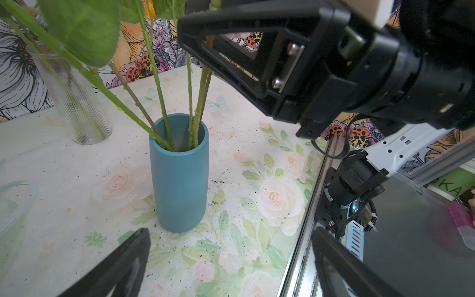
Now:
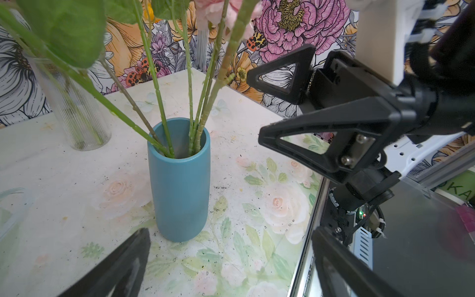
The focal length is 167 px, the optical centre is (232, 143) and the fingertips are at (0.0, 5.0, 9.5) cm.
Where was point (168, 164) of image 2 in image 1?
[168, 157]
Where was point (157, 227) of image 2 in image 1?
[158, 219]
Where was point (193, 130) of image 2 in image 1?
[193, 126]
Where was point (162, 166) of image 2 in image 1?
[163, 159]
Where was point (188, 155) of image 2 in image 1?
[188, 149]
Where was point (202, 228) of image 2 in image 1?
[201, 220]
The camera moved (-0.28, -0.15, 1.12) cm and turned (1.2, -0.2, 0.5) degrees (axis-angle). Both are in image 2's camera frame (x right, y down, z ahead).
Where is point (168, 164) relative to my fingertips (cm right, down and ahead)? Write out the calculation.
Same point in image 1: (168, 157)
Lens distortion: small
Without the rotation = (168, 157) rotated by (-1.2, 0.2, -0.5) degrees = (169, 161)
Disparity in y = 161 - 164 = -3 px, too small to triangulate
Depth by eye ≈ 17.4 cm
Right of the camera ≈ -6.7 cm
Down from the camera ≈ 2.0 cm
Offset = (right, down, depth) - fingertips = (-6.7, 2.0, 17.4) - (0.0, 5.0, 9.5) = (-6.7, -3.0, 7.9) cm
Between the fingers? no
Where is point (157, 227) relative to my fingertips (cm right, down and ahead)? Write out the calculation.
Same point in image 1: (158, 219)
Lens distortion: small
Without the rotation = (158, 219) rotated by (-1.2, 0.2, -0.5) degrees = (159, 224)
Disparity in y = 224 - 227 = -3 px, too small to triangulate
Depth by eye ≈ 30.4 cm
Right of the camera ≈ -13.5 cm
Down from the camera ≈ 14.3 cm
Offset = (right, down, depth) - fingertips = (-13.5, 14.3, 30.4) - (0.0, 5.0, 9.5) = (-13.5, 9.3, 20.9) cm
Between the fingers? no
